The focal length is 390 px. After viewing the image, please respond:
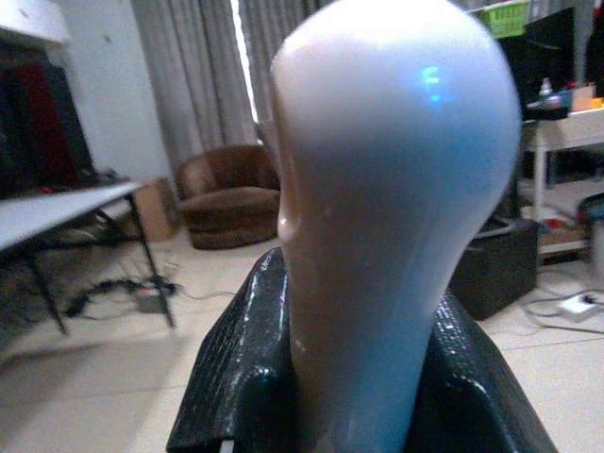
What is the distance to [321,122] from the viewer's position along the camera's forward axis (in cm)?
5.1

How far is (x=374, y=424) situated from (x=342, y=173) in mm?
38

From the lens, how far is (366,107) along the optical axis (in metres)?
0.049

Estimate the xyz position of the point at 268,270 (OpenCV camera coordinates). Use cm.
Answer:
(-0.7, 0.8, 7.2)

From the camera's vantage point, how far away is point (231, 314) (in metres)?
0.067

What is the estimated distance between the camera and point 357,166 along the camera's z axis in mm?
50

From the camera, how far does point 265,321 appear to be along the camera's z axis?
0.062 meters

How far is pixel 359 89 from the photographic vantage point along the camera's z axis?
0.049 metres

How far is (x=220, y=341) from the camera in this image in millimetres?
62

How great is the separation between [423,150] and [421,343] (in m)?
0.027

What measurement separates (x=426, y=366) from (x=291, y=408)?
2.2 centimetres

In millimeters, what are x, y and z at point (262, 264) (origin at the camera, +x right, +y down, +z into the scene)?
(-8, 8, 74)

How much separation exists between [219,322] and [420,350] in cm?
3.4

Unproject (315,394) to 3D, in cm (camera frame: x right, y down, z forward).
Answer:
(0.2, 2.5, 5.8)

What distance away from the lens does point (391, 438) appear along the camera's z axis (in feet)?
0.200

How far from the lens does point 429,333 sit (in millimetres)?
57
